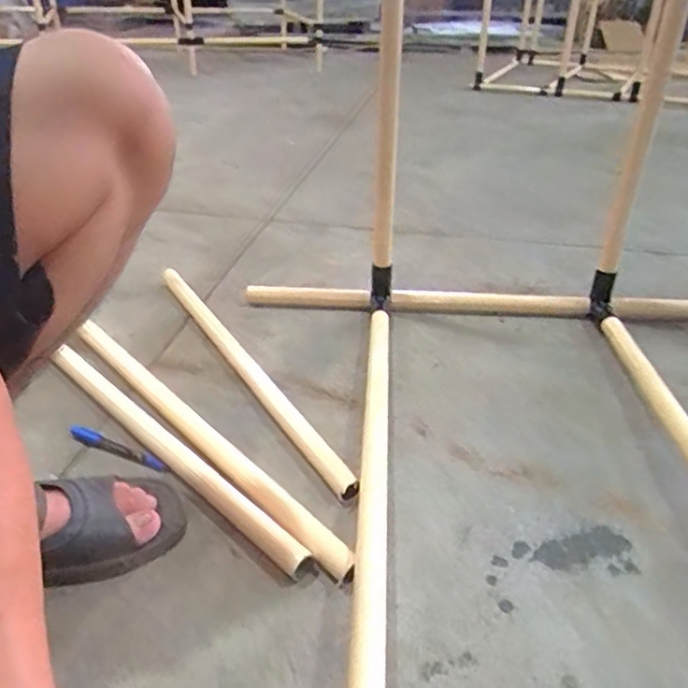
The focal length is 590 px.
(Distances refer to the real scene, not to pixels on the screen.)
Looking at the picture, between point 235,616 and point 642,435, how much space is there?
0.513 meters

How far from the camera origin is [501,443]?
690 mm

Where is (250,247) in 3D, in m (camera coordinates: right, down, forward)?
(-0.188, -0.193, 1.172)

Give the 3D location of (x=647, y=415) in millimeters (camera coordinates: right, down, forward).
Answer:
(382, 90, 738)

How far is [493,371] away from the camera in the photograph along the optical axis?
0.819 meters

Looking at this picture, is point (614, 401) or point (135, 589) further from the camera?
point (614, 401)

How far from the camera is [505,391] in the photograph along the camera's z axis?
77.6 cm

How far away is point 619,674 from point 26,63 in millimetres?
627

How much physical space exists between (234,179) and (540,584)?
1413 millimetres

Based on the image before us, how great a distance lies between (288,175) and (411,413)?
1123mm

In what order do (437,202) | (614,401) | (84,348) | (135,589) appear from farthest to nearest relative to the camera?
(437,202) → (84,348) → (614,401) → (135,589)

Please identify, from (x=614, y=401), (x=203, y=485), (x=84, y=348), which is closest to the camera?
(x=203, y=485)

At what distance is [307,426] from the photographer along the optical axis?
0.688 meters

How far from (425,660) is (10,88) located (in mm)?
519

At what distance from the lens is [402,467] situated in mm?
660

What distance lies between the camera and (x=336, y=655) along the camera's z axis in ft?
1.578

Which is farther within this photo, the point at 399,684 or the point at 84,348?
the point at 84,348

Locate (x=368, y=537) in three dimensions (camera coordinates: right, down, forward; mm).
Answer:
(23, 176, 532)

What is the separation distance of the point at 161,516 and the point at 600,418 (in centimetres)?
52.9

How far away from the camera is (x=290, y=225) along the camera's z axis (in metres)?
1.290

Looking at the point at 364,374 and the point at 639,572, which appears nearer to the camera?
the point at 639,572

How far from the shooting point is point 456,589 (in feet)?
1.767

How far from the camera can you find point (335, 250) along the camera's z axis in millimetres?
1180
